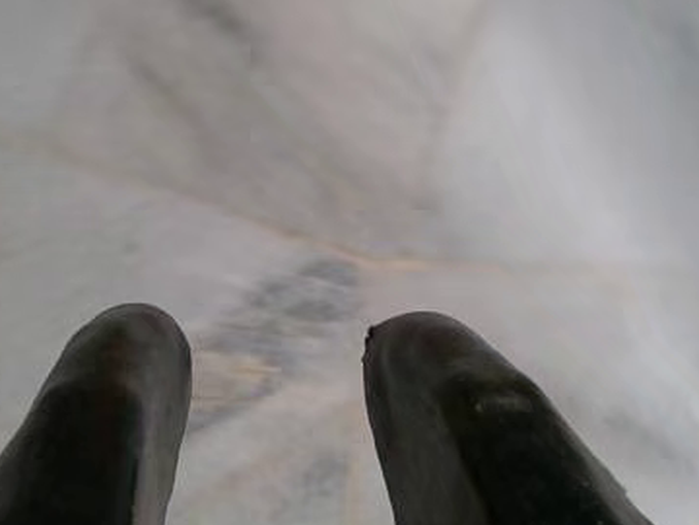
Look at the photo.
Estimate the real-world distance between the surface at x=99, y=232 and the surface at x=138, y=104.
121mm.
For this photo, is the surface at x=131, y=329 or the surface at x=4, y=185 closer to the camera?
The surface at x=131, y=329.
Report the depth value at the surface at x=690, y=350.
711mm.
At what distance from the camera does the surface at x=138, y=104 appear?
684mm.
